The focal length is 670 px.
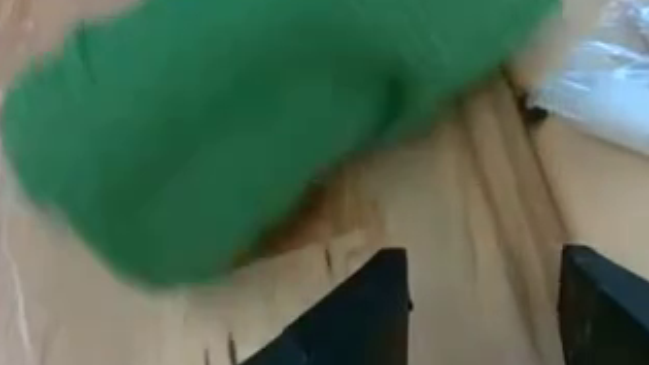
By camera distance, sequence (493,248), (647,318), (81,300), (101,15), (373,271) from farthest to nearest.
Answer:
(101,15) > (81,300) > (493,248) > (373,271) > (647,318)

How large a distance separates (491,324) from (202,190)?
5.4cm

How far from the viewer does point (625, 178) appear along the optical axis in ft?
0.369

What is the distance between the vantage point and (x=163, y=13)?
4.42 inches

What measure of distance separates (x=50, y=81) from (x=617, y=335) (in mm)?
95

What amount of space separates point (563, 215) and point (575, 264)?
23 millimetres

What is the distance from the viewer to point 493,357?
0.107 m

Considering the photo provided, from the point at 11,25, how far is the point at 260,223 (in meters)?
0.134

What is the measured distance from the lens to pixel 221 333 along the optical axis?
0.130m

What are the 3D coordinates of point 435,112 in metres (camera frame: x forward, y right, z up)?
(0.137, 0.023, 0.015)

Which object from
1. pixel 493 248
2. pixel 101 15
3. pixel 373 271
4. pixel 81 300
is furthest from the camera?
pixel 101 15

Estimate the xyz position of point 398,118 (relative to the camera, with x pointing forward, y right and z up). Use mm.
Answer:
(124, 14, 12)

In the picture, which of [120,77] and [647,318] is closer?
[647,318]

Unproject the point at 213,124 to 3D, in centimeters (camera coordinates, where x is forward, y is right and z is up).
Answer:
(11.2, -1.8, 1.0)

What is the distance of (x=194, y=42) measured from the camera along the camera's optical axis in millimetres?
108

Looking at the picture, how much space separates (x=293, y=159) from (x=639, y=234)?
6.1 centimetres

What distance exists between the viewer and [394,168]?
0.438 feet

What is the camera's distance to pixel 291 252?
13.3 cm

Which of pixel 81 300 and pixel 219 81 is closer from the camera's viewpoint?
pixel 219 81

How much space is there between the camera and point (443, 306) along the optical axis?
0.377 feet

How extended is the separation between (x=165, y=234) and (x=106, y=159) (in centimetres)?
1.7

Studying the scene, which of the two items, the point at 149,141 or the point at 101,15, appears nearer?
the point at 149,141

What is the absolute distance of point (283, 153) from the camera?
4.69 inches
